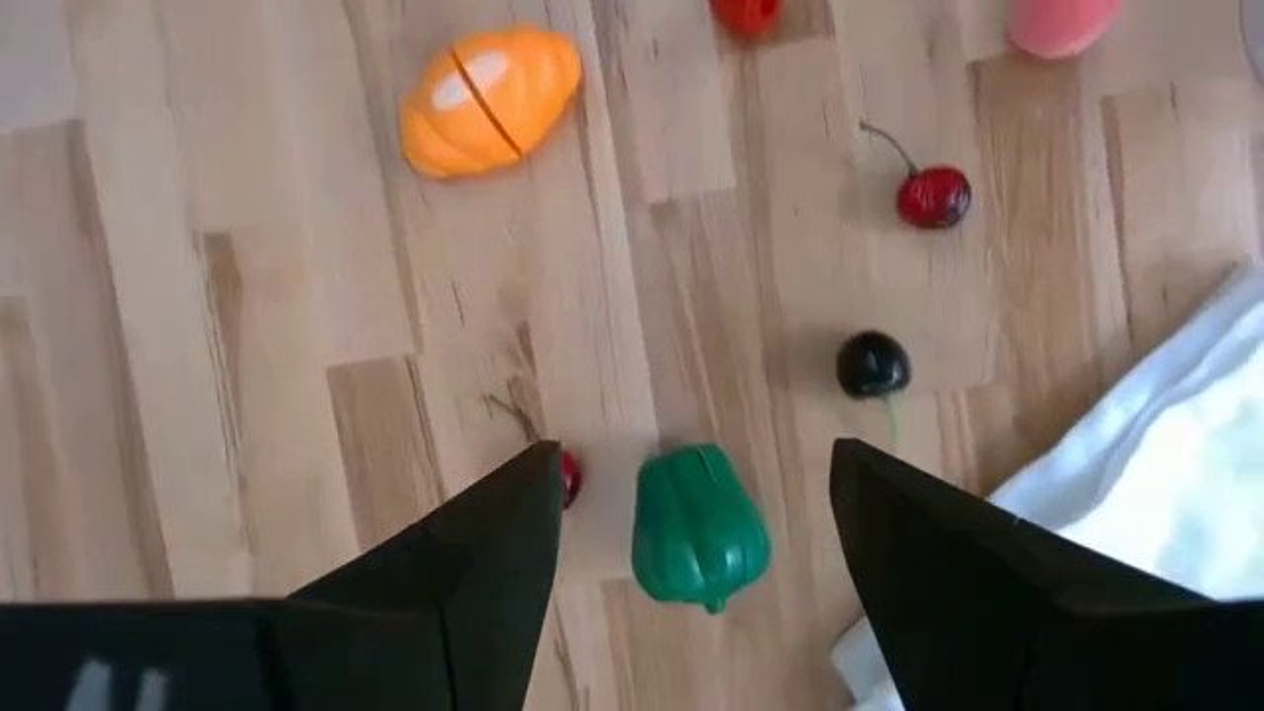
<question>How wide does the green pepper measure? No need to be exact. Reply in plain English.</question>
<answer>The estimated width of the green pepper is 46 mm.</answer>
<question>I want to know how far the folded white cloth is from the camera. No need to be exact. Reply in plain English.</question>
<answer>Seen from the camera, the folded white cloth lies at a depth of 222 mm.</answer>
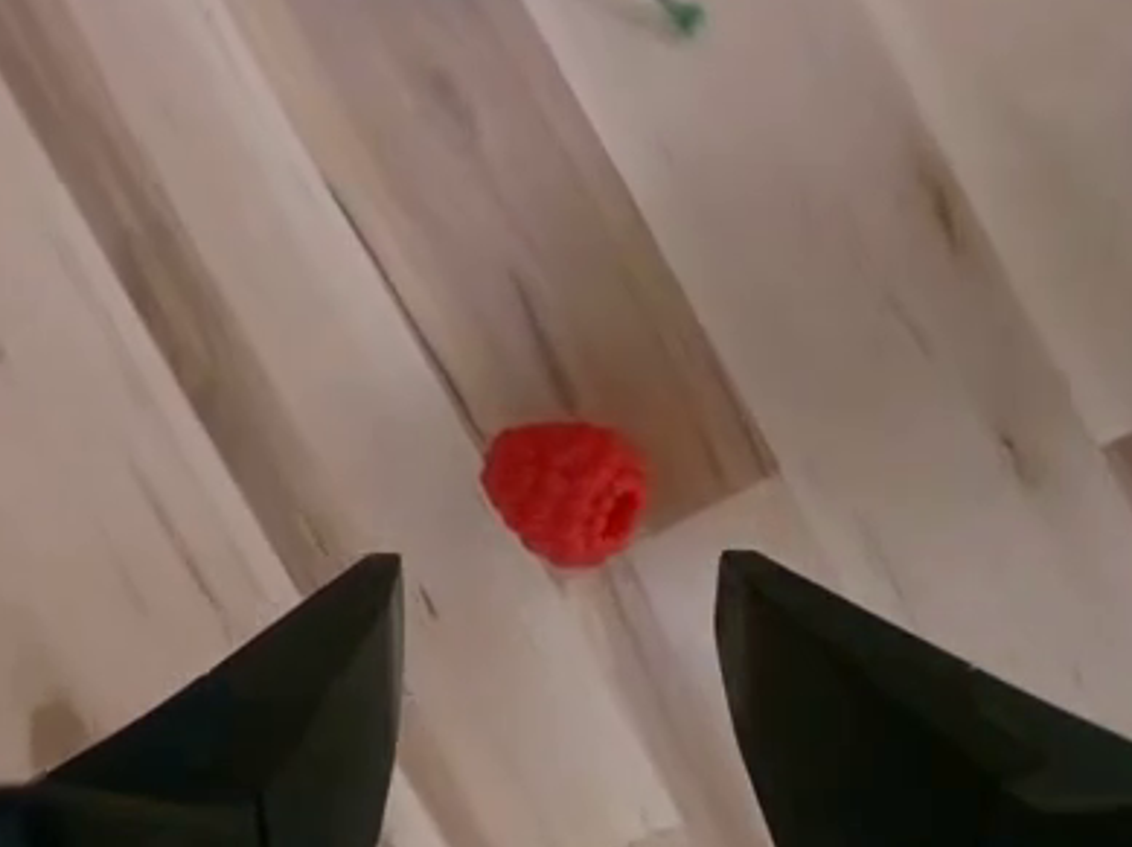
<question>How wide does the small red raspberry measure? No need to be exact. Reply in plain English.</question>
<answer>The estimated width of the small red raspberry is 25 mm.</answer>
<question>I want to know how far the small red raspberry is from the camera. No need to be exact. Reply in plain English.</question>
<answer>Seen from the camera, the small red raspberry lies at a depth of 145 mm.</answer>
